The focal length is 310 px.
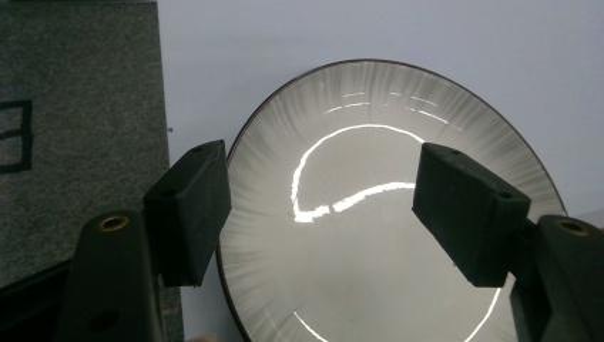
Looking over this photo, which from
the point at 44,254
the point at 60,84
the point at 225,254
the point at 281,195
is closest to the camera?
the point at 225,254

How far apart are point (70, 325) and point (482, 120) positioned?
206mm

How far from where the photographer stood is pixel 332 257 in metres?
0.161

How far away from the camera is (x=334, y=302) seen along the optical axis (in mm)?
153

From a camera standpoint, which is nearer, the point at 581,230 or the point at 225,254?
the point at 581,230

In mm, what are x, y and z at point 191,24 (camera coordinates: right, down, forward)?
(-73, -97, 203)

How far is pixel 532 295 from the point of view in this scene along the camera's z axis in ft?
0.224

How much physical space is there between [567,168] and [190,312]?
10.14 inches

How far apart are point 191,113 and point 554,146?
0.249 m

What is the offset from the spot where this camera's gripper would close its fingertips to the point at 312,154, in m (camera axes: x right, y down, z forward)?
(0.001, -0.005, 0.070)

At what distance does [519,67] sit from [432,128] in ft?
0.376

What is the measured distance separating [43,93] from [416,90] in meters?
1.028

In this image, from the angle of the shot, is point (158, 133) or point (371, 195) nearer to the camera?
point (371, 195)

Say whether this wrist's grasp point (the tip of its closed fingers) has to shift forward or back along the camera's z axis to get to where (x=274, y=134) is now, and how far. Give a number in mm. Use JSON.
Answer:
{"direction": "forward", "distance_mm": 57}

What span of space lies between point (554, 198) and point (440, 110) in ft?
0.255

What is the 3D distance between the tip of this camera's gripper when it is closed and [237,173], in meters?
0.055

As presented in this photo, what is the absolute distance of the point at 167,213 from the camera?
7.3 cm

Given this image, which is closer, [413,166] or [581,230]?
[581,230]

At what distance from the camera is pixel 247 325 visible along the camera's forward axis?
0.411 feet

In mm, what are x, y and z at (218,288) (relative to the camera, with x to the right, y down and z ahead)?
(-42, 59, 155)

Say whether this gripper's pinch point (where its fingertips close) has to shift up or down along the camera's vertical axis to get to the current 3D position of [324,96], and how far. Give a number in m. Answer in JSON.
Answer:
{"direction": "up", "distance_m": 0.038}

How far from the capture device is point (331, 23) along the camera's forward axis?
22.4cm

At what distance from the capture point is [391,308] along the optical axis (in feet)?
0.513

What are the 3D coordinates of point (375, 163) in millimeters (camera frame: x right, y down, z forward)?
(43, -5, 183)

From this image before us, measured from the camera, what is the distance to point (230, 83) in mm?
194

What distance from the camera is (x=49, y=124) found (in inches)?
32.09

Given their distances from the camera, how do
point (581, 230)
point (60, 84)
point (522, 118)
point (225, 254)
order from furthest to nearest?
1. point (60, 84)
2. point (522, 118)
3. point (225, 254)
4. point (581, 230)
